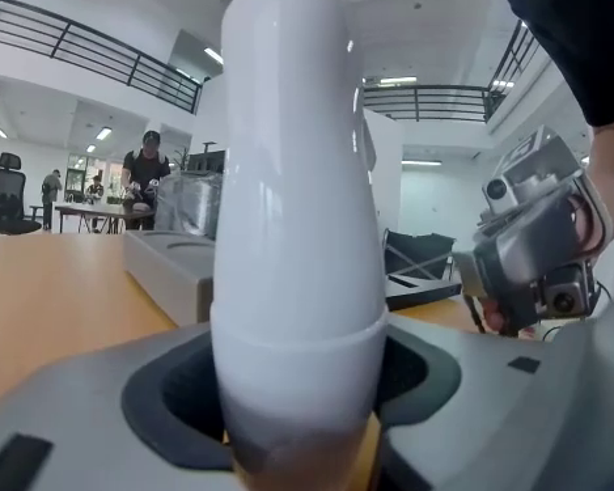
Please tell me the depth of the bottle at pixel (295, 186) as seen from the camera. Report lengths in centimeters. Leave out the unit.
13.4

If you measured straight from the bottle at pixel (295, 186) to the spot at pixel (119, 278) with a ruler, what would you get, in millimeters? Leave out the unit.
499

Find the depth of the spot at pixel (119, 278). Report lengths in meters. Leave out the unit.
0.354

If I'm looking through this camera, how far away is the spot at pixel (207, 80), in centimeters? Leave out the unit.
456.1

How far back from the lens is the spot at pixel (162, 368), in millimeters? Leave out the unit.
148

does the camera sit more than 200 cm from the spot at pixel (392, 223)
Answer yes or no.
Yes.

